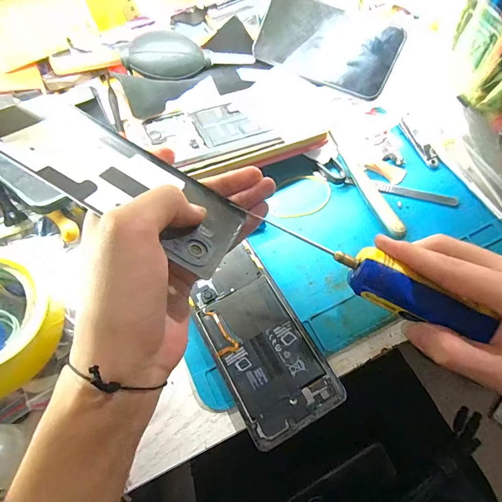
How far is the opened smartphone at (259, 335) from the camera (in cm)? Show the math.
Opposite edges: (202, 281), (301, 430)
Physical span across the view ~ 14.0 cm
Span in the image = sqrt((301 - 202)**2 + (430 - 281)**2) = 179 px
Focal length ~ 350 px
Depth = focal length * physical span / span in the image = 350 * 14.0 / 179 = 27.4 cm
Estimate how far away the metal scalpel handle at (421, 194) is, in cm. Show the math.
Opposite edges: (375, 185), (459, 203)
Physical span across the view ~ 8.0 cm
Span in the image = sqrt((459 - 375)**2 + (203 - 185)**2) = 86 px
Depth = focal length * physical span / span in the image = 350 * 8.0 / 86 = 32.6 cm
